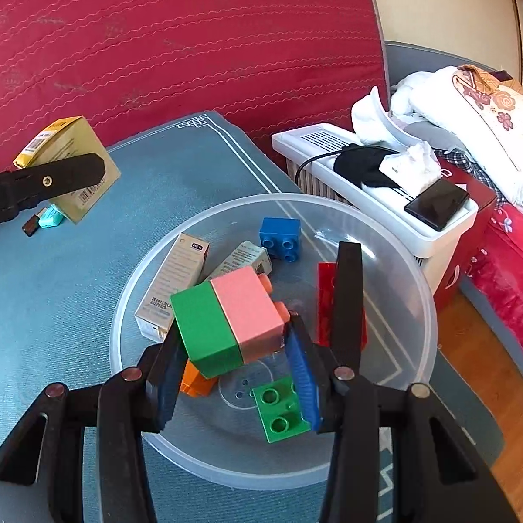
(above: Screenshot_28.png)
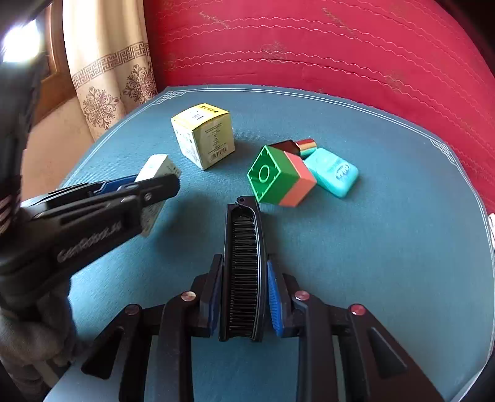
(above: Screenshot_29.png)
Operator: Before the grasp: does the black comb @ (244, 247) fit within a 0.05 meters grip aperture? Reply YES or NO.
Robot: YES
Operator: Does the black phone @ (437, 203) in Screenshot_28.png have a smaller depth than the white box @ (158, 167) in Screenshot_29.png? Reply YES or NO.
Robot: NO
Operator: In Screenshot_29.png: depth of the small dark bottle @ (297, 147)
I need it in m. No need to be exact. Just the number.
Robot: 0.17
